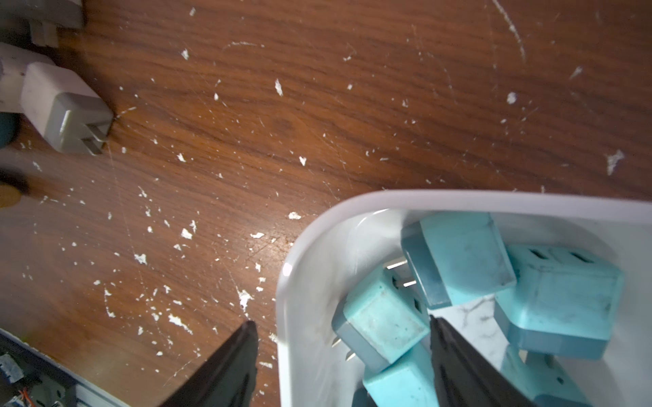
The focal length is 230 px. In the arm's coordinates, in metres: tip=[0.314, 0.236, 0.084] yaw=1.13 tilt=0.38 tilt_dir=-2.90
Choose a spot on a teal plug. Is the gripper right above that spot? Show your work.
Teal plug: pixel (553, 314)
Where the gripper would land: (354, 269)
Error right in the image ≈ 0.098 m
Error up in the image ≈ 0.001 m
Image right, in the arm's axes = (cos(yaw), sin(yaw)) = (cos(1.13), sin(1.13)) = (0.427, 0.904)
Image up, in the arm's axes = (-sin(yaw), cos(yaw)) = (-0.904, 0.427)
Move = error right × image right + error up × image up = 0.098 × (0.427, 0.904) + 0.001 × (-0.904, 0.427) = (0.041, 0.089) m
Target = tip + move = (0.314, 0.236) + (0.041, 0.089) = (0.355, 0.325) m
Length of the move = √(0.041² + 0.089²) = 0.098 m
Lined up (within 0.02 m)? 0.098 ≥ 0.02, so no
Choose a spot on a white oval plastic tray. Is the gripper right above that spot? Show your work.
White oval plastic tray: pixel (356, 245)
Where the gripper would land: (354, 269)
Error right in the image ≈ 0.001 m
Error up in the image ≈ 0.016 m
Image right, in the arm's axes = (cos(yaw), sin(yaw)) = (cos(1.13), sin(1.13)) = (0.427, 0.904)
Image up, in the arm's axes = (-sin(yaw), cos(yaw)) = (-0.904, 0.427)
Move = error right × image right + error up × image up = 0.001 × (0.427, 0.904) + 0.016 × (-0.904, 0.427) = (-0.014, 0.008) m
Target = tip + move = (0.314, 0.236) + (-0.014, 0.008) = (0.300, 0.244) m
Length of the move = √((-0.014)² + 0.008²) = 0.016 m
Lined up (within 0.02 m)? 0.016 < 0.02, so yes
